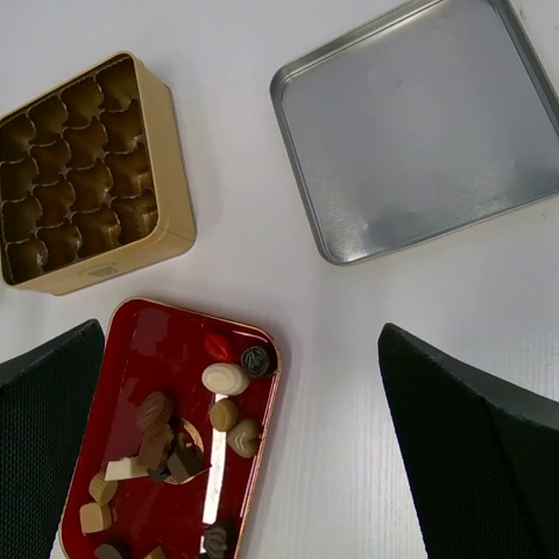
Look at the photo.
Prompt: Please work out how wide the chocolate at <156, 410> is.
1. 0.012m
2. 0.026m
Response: 2. 0.026m

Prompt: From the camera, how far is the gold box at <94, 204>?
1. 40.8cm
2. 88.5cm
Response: 1. 40.8cm

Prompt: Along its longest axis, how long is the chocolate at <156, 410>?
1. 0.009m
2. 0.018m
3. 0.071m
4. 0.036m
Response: 4. 0.036m

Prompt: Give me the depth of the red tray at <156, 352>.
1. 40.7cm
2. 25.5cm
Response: 1. 40.7cm

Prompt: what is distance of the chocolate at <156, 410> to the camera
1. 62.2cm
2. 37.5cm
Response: 2. 37.5cm

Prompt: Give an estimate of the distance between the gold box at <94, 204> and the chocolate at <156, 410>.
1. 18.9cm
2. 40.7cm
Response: 1. 18.9cm

